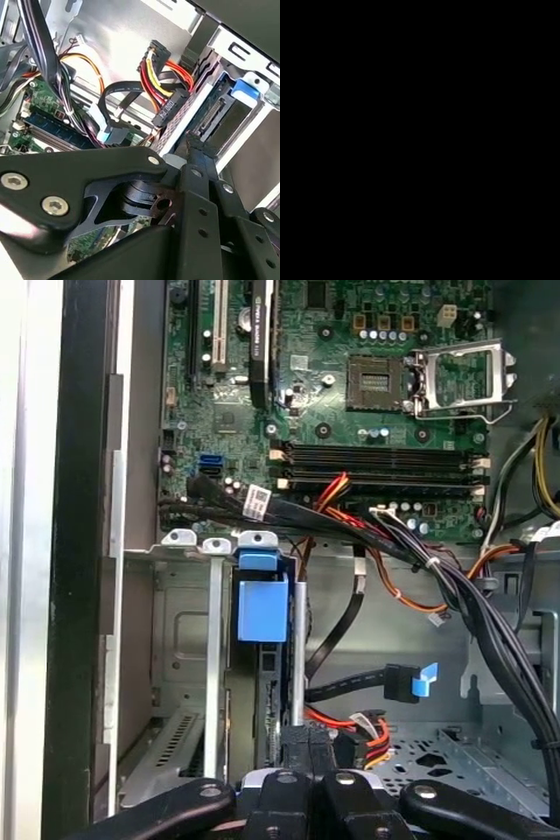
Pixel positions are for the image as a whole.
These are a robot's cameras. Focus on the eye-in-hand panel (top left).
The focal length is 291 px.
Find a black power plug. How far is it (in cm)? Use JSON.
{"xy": [167, 109], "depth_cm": 15.7}
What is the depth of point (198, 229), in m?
0.085
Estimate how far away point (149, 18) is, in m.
0.298
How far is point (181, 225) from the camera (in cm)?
8.4
